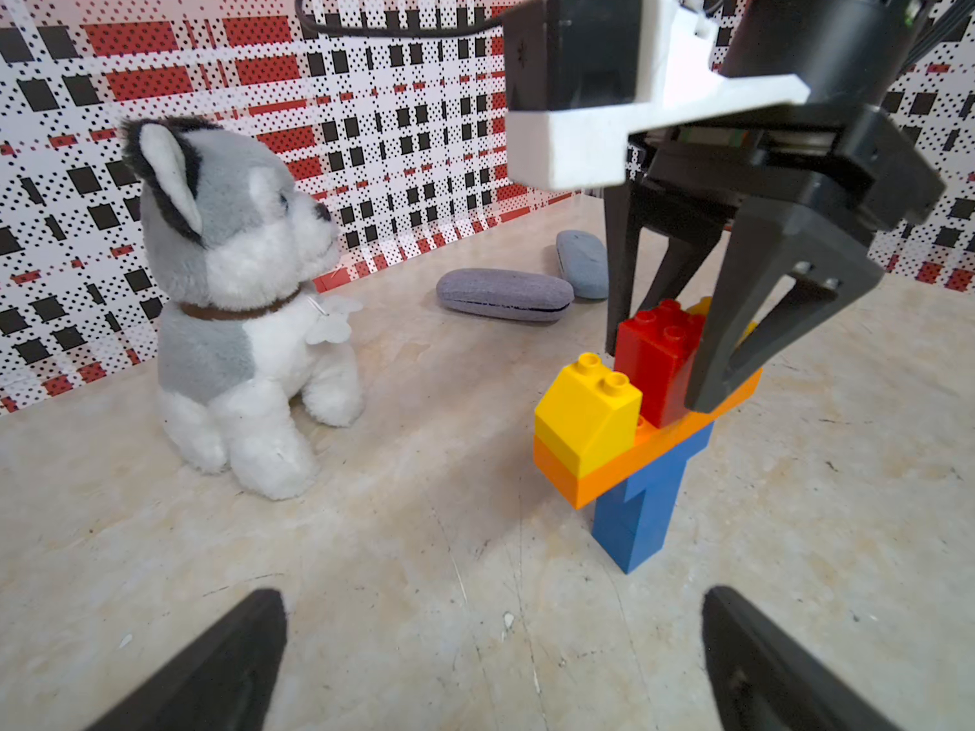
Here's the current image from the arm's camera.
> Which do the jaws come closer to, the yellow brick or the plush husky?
Should be the yellow brick.
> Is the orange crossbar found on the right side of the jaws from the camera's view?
yes
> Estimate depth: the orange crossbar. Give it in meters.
I'd estimate 0.20 m.
